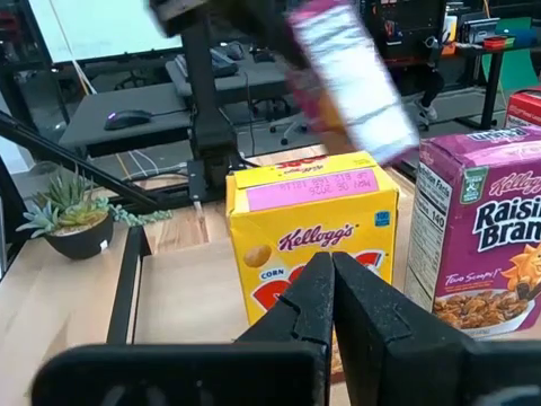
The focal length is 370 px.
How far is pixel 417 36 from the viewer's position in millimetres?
2406

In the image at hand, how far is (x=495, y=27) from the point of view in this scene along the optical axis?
2839 millimetres

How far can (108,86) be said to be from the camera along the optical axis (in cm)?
313.9

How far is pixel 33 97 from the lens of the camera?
320.6 centimetres

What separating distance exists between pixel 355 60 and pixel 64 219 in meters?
0.529

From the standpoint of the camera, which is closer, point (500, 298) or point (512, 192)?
point (512, 192)

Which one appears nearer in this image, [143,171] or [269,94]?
[143,171]

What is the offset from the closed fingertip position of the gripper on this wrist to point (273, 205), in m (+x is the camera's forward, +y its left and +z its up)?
(0.042, 0.018, 0.018)

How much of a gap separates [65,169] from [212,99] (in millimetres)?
278

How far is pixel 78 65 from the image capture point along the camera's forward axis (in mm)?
2894

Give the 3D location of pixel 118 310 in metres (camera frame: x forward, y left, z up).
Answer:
(0.234, 0.093, -0.067)

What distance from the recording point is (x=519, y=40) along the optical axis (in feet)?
10.159

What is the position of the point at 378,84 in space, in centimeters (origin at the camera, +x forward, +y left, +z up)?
(24.2, -7.3, 8.0)

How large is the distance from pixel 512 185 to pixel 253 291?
13.4 centimetres

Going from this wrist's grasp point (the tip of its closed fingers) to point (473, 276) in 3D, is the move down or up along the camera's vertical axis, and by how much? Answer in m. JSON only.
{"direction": "down", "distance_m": 0.022}

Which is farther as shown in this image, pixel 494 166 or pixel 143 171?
pixel 143 171

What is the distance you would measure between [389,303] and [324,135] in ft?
0.683

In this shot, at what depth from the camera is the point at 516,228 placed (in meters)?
0.180

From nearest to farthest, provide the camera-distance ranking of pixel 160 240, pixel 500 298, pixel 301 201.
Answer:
pixel 301 201, pixel 500 298, pixel 160 240

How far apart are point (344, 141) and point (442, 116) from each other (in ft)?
11.953

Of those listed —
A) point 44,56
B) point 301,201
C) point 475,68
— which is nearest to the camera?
point 301,201

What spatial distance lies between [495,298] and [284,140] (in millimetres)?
3086

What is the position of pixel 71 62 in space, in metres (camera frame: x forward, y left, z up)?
(2.966, 1.540, 1.092)

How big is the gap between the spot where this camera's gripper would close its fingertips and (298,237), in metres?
0.050

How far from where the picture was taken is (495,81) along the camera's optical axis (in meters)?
2.991

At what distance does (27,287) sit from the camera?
56.8 centimetres

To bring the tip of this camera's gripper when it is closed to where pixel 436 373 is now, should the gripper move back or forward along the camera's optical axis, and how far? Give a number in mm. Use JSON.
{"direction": "back", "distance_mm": 67}
